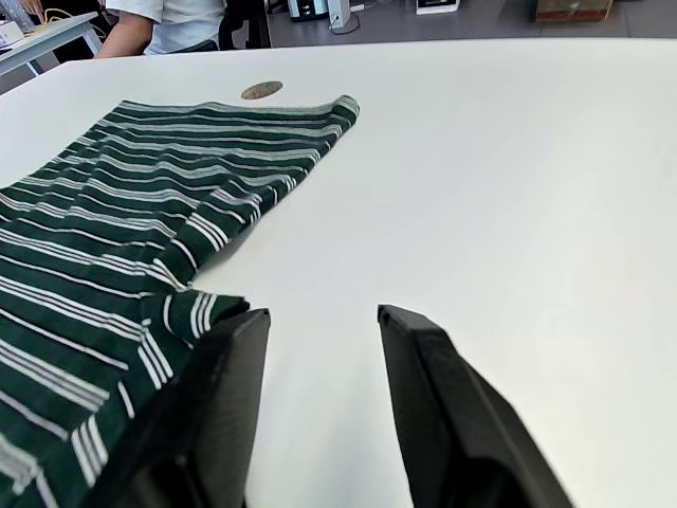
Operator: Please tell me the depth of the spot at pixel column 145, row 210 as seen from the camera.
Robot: 26.4 centimetres
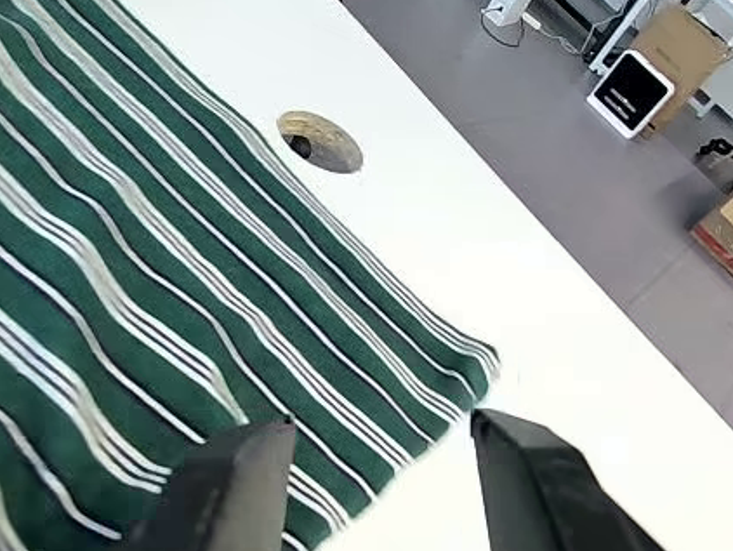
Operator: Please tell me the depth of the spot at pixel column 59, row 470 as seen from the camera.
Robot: 14.8 centimetres
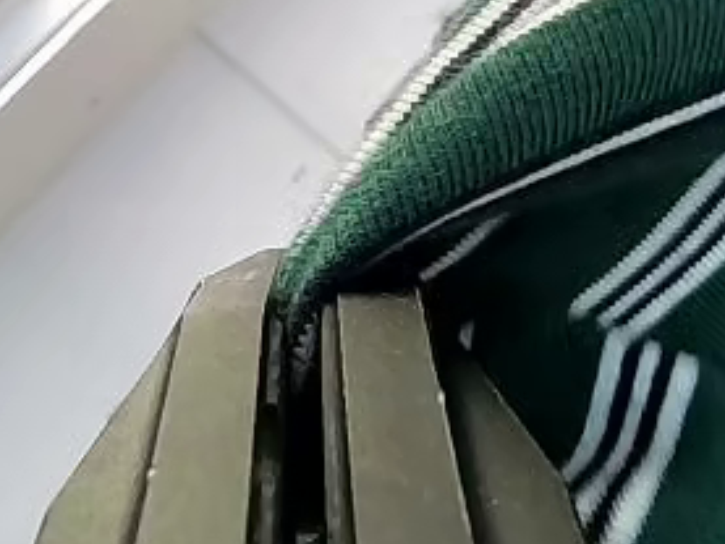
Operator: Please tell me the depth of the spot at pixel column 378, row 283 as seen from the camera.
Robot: 7.7 centimetres
